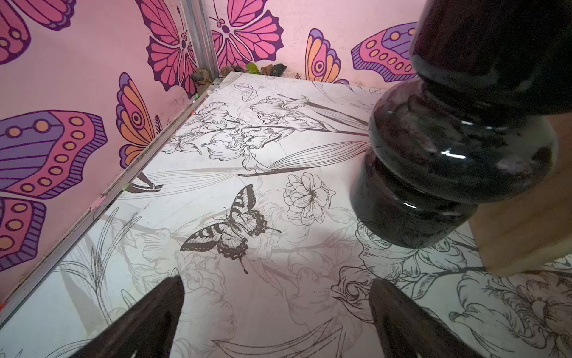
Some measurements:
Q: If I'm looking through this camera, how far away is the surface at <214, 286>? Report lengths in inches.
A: roughly 6.4 in
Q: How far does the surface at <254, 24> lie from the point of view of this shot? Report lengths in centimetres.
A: roughly 38.0 cm
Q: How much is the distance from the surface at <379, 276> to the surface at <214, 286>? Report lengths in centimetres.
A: roughly 13.6 cm
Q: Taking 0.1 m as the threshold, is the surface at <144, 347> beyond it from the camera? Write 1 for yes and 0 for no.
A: 0
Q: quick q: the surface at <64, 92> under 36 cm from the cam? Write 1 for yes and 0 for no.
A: 1
